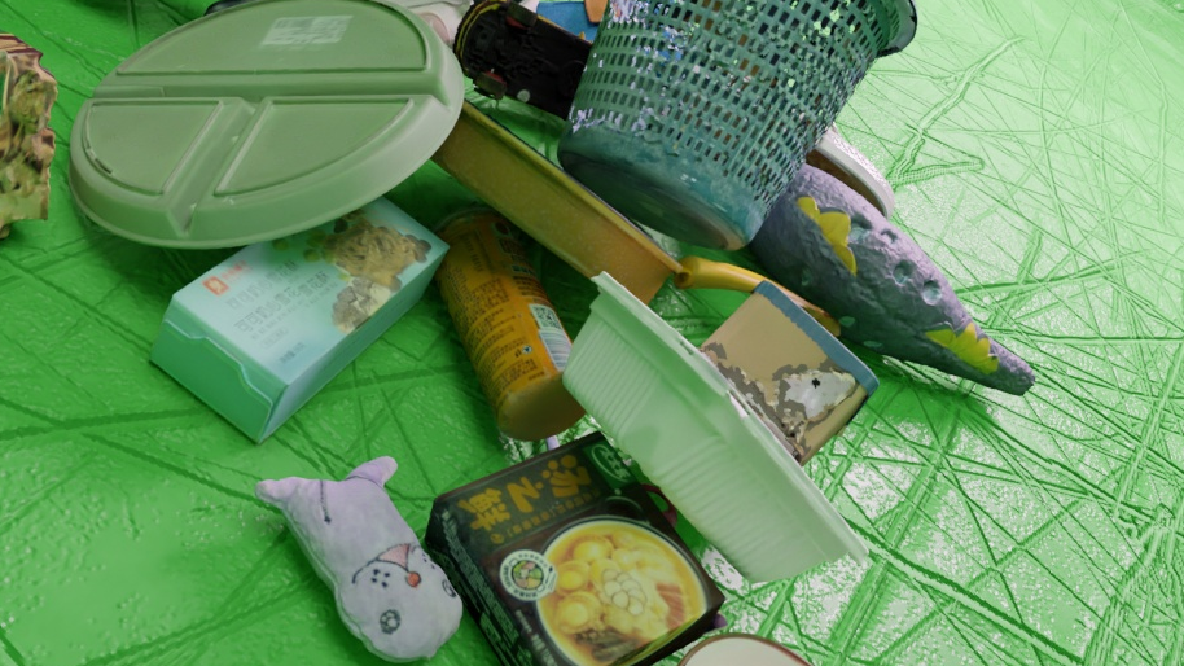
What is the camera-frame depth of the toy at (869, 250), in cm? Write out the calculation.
Edge pixels: (797, 172), (1021, 396)
True size across the line of sight ≈ 24.5 cm
Size in pixels = sqrt((1021 - 797)^2 + (396 - 172)^2) = 317 px
Focal length ≈ 1190 px
Depth = focal length * true size / size in pixels = 1190 * 24.5 / 317 = 92.0 cm
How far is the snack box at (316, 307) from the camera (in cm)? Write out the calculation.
Edge pixels: (190, 392), (398, 207)
True size across the line of sight ≈ 15.3 cm
Size in pixels = sqrt((398 - 190)^2 + (392 - 207)^2) = 278 px
Depth = focal length * true size / size in pixels = 1190 * 15.3 / 278 = 65.5 cm
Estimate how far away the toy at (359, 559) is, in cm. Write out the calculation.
Edge pixels: (294, 476), (421, 660)
True size across the line of sight ≈ 10.5 cm
Size in pixels = sqrt((421 - 294)^2 + (660 - 476)^2) = 224 px
Depth = focal length * true size / size in pixels = 1190 * 10.5 / 224 = 55.8 cm
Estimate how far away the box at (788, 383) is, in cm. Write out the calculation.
Edge pixels: (733, 312), (845, 426)
True size across the line of sight ≈ 9.5 cm
Size in pixels = sqrt((845 - 733)^2 + (426 - 312)^2) = 160 px
Depth = focal length * true size / size in pixels = 1190 * 9.5 / 160 = 70.7 cm
